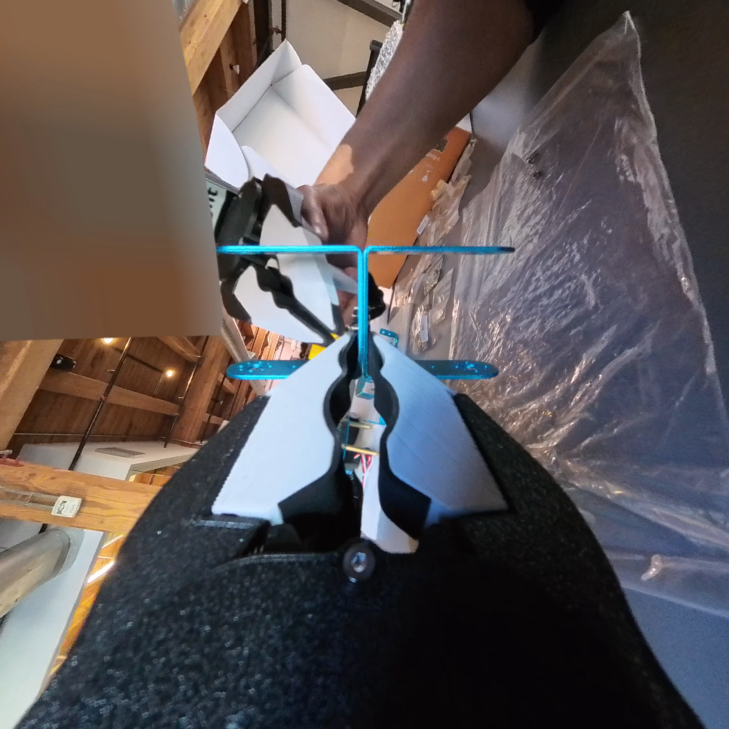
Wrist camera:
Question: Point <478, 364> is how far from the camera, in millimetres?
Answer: 145 millimetres.

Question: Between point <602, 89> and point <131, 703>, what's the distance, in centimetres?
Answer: 30.1 centimetres.

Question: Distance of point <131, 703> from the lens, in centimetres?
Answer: 3.8 centimetres.

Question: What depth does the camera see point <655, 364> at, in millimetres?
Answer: 114 millimetres.

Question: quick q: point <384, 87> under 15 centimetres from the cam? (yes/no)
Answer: No.

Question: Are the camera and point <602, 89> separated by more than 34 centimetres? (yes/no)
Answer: No.

